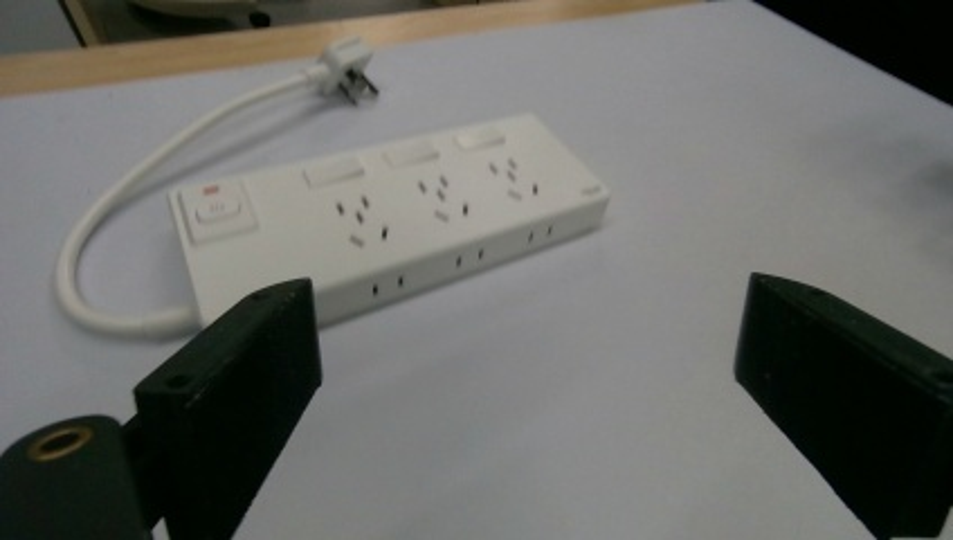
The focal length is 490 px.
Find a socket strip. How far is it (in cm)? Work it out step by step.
Position in the image: (383, 219)
Opposite edges: (189, 270), (598, 182)
Apparent size = sqrt((598 - 189)**2 + (270 - 182)**2) = 418 px
True size ~ 21.0 cm
Distance from the camera = focal length * true size / apparent size = 490 * 21.0 / 418 = 24.6 cm
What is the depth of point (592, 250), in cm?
27.8
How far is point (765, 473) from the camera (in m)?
0.205
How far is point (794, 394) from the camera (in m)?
0.081
